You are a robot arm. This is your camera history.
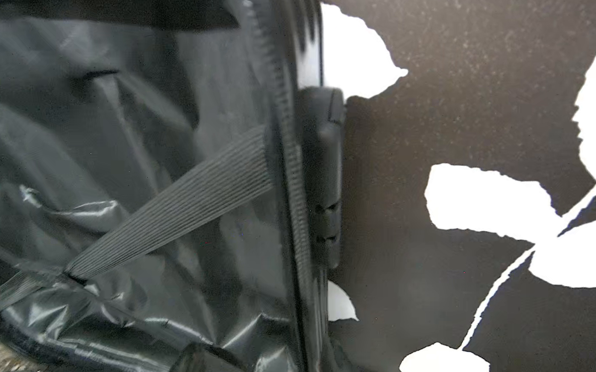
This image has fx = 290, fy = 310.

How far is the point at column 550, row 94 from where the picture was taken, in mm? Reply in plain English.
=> The camera sees the point at column 550, row 94 at a depth of 169 millimeters.
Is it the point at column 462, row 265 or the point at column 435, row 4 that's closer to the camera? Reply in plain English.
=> Depth-wise, of the point at column 462, row 265 and the point at column 435, row 4, the nearer is the point at column 435, row 4.
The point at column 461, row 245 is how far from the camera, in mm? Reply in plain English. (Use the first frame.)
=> The point at column 461, row 245 is at a depth of 227 millimeters.
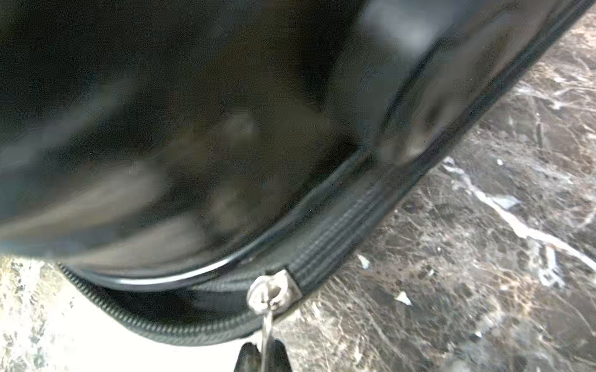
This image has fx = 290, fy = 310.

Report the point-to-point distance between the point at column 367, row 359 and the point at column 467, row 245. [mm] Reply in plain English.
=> The point at column 367, row 359 and the point at column 467, row 245 are 86 millimeters apart.
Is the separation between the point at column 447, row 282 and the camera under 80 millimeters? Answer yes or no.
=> No
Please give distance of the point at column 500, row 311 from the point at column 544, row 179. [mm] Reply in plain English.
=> In the real scene, the point at column 500, row 311 and the point at column 544, row 179 are separated by 82 millimeters, point to point.
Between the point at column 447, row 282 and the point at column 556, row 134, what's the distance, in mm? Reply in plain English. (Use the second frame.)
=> The point at column 447, row 282 and the point at column 556, row 134 are 116 millimeters apart.
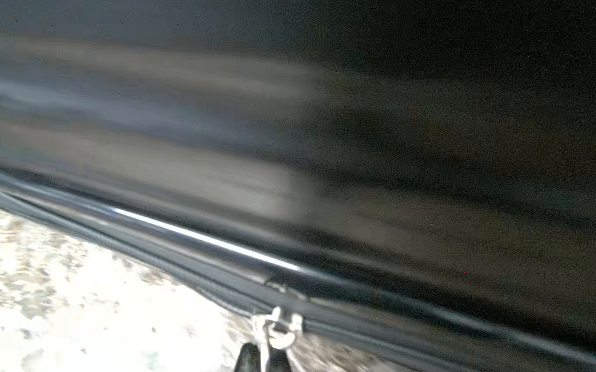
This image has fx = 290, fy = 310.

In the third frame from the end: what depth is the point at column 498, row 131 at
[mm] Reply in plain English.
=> The point at column 498, row 131 has a depth from the camera of 183 millimeters.
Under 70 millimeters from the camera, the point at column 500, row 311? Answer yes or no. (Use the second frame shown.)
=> No
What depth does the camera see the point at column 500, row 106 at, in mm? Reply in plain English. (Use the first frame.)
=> Along the camera's viewing axis, the point at column 500, row 106 is 176 millimeters out.
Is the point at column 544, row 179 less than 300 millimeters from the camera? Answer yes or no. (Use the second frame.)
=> Yes
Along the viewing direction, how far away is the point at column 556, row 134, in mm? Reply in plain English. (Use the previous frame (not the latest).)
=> The z-distance from the camera to the point at column 556, row 134 is 209 millimeters.
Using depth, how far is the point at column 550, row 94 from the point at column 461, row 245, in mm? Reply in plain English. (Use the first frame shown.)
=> Measured point to point, the point at column 550, row 94 and the point at column 461, row 245 are 103 millimeters apart.
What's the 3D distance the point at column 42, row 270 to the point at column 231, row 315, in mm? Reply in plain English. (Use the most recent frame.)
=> In the real scene, the point at column 42, row 270 and the point at column 231, row 315 are separated by 152 millimeters, point to point.
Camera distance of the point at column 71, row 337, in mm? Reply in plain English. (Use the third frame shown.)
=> The camera's distance to the point at column 71, row 337 comes out to 169 millimeters.
